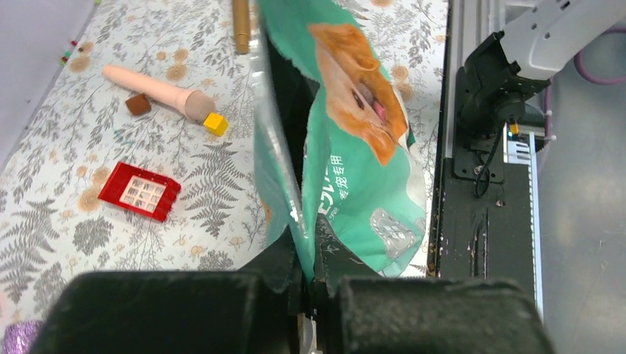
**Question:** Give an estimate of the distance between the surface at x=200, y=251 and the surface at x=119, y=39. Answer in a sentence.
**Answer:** That's roughly 472 mm.

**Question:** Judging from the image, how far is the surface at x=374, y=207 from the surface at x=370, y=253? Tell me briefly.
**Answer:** About 36 mm, straight-line.

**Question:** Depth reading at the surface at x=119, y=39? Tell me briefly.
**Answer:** Looks like 622 mm.

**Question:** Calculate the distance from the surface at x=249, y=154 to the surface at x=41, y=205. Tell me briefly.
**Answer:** Close to 345 mm.

